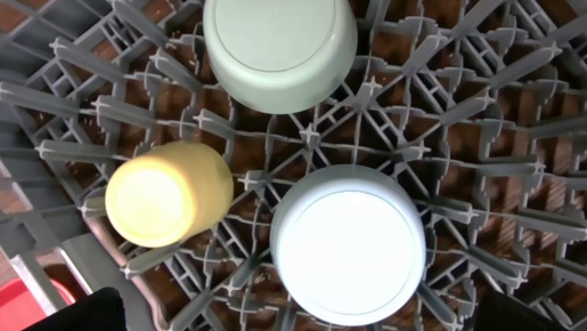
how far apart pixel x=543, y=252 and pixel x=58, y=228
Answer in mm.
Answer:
~413 millimetres
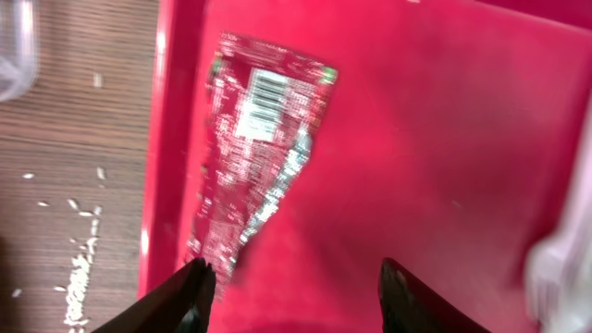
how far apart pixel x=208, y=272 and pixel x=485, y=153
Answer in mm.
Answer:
~154 millimetres
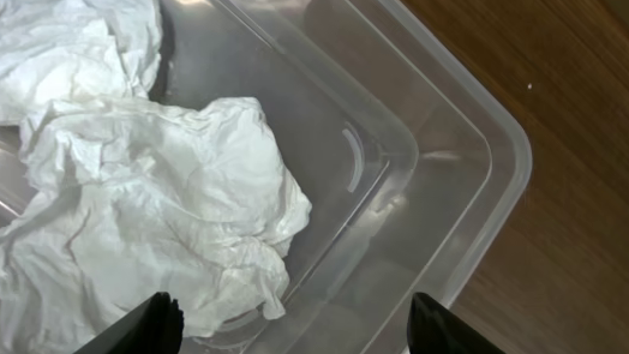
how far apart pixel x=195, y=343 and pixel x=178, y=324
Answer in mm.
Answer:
~151 millimetres
